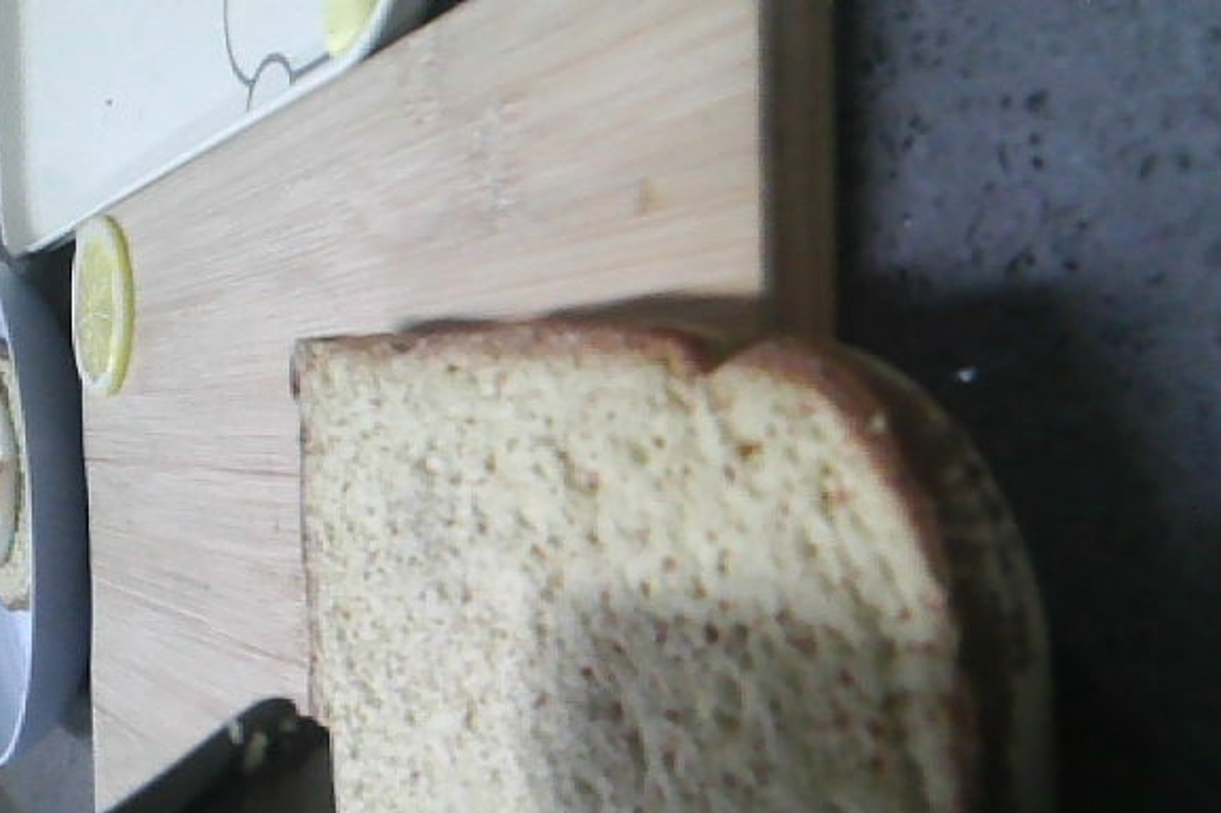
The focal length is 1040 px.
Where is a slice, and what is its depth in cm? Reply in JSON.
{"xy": [681, 645], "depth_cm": 12.7}
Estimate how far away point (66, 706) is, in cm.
44.5
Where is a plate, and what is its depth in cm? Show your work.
Pixel: (39, 666)
Opposite edges: (32, 290), (32, 744)
Apparent size = 744 - 290 = 454 px
Real size ≈ 18.5 cm
Depth = focal length × real size / apparent size = 1040 × 18.5 / 454 = 42.4 cm
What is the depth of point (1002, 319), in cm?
13.2
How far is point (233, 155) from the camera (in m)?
0.265
